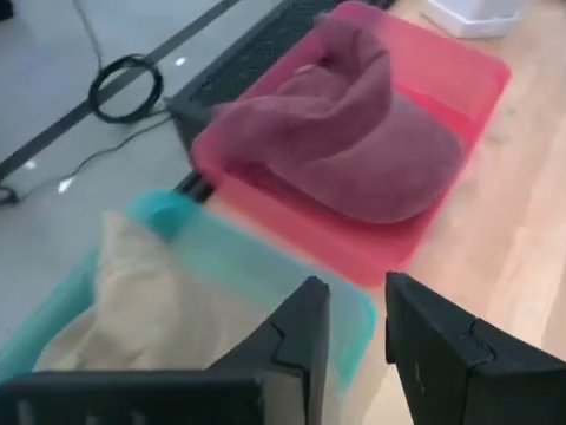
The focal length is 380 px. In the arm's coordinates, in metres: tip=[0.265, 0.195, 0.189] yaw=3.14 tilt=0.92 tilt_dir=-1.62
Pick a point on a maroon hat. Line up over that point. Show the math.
Maroon hat: at (343, 135)
Going straight down, the gripper lands at: (318, 389)
Offset right in the image ≈ 0.015 m
Offset up in the image ≈ 0.168 m
Image right, in the arm's axes = (cos(yaw), sin(yaw)) = (cos(3.14), sin(3.14)) = (-1.000, 0.002)
Image up, in the arm's axes = (-sin(yaw), cos(yaw)) = (-0.002, -1.000)
Move = offset right × image right + offset up × image up = 0.015 × (-1.000, 0.002) + 0.168 × (-0.002, -1.000) = (-0.015, -0.168) m
Target = tip + move = (0.265, 0.195) + (-0.015, -0.168) = (0.250, 0.027) m
Length of the move = √((-0.015)² + (-0.168)²) = 0.169 m
Lined up before moving (within 0.02 m)? 0.169 ≥ 0.02, so no
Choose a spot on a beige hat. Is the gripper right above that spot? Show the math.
Beige hat: at (156, 300)
Going straight down, the gripper lands at: (318, 389)
Offset right in the image ≈ -0.102 m
Offset up in the image ≈ 0.038 m
Image right, in the arm's axes = (cos(yaw), sin(yaw)) = (cos(3.14), sin(3.14)) = (-1.000, 0.002)
Image up, in the arm's axes = (-sin(yaw), cos(yaw)) = (-0.002, -1.000)
Move = offset right × image right + offset up × image up = -0.102 × (-1.000, 0.002) + 0.038 × (-0.002, -1.000) = (0.102, -0.038) m
Target = tip + move = (0.265, 0.195) + (0.102, -0.038) = (0.367, 0.157) m
Length of the move = √(0.102² + (-0.038)²) = 0.109 m
Lined up (within 0.02 m)? 0.109 ≥ 0.02, so no
